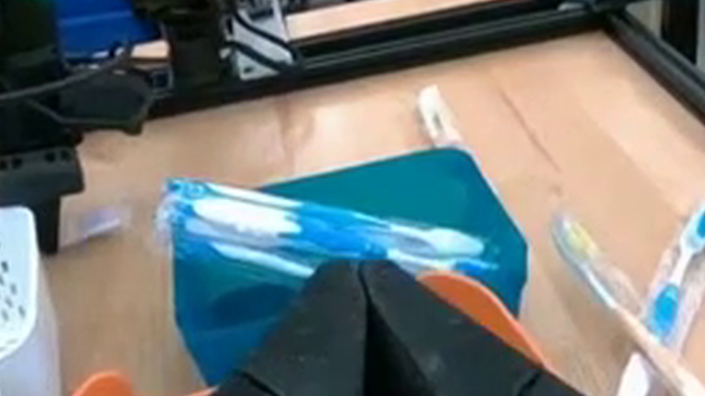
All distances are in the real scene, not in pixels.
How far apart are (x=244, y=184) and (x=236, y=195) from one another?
17.6cm

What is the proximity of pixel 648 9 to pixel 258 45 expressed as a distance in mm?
360

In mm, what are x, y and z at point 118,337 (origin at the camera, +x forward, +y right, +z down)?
(546, -146, 86)

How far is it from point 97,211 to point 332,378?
627 millimetres

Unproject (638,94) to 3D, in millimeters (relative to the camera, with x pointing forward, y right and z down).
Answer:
(708, 220, -82)

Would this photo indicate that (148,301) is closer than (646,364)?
No

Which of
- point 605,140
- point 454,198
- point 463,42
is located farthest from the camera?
point 463,42

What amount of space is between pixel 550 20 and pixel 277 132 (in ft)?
0.893

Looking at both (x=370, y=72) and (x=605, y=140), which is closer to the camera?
(x=605, y=140)

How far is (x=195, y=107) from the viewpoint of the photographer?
79.2 cm

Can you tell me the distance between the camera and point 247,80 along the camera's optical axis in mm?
792

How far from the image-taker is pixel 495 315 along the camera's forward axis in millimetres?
424

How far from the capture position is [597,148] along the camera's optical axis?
2.140ft

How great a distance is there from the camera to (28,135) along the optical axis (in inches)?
22.66

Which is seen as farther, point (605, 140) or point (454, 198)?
point (605, 140)

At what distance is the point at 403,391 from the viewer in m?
0.080

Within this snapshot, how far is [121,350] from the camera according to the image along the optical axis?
0.536m

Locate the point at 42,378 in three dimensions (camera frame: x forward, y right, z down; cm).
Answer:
(44.4, -15.8, 9.2)

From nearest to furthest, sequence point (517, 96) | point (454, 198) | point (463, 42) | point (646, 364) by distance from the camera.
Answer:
point (646, 364), point (454, 198), point (517, 96), point (463, 42)

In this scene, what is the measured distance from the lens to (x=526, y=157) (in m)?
0.655

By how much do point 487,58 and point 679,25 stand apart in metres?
0.176

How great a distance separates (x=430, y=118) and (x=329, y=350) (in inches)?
25.22

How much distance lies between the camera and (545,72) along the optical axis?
0.760 m
